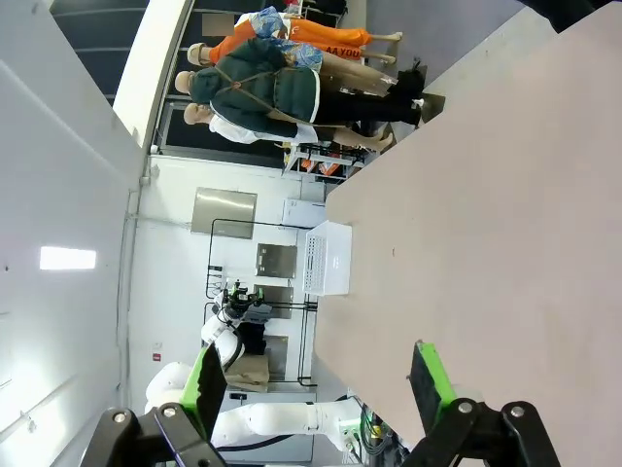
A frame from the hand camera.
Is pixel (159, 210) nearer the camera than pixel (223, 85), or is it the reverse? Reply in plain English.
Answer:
Pixel (223, 85) is nearer the lens.
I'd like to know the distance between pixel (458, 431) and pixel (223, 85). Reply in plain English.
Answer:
I'd say 2.12 m.
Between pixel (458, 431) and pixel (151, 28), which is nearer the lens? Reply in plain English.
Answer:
pixel (458, 431)
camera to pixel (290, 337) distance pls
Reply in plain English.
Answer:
4.24 m.
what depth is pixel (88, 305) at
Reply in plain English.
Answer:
Close to 2.85 m.
